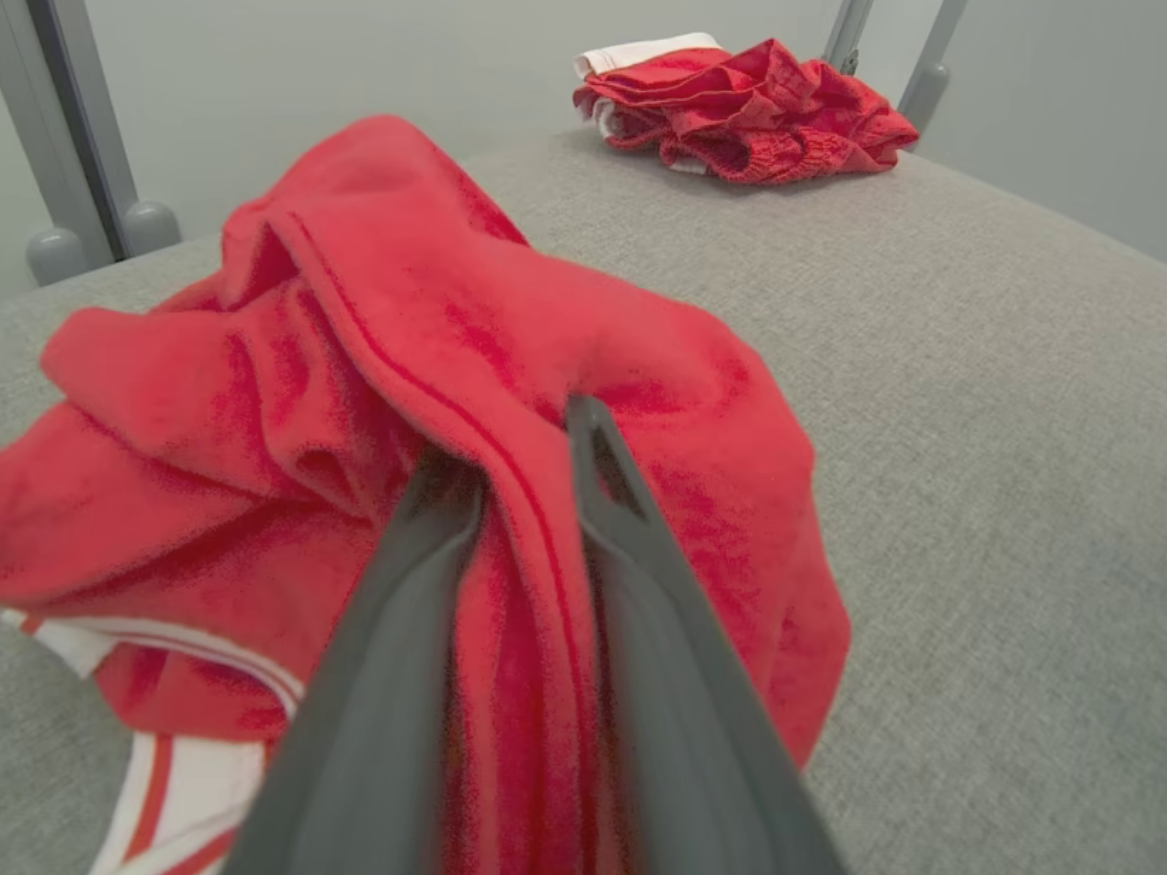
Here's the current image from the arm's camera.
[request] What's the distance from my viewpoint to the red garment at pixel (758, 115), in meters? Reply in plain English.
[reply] Relative to the camera, the red garment at pixel (758, 115) sits at a depth of 0.334 m.
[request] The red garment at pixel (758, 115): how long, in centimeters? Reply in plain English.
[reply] Judging from the image, the red garment at pixel (758, 115) is about 14.4 cm long.
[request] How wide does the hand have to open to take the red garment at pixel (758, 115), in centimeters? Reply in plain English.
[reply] Side to side, the width of the red garment at pixel (758, 115) is about 6.1 cm.
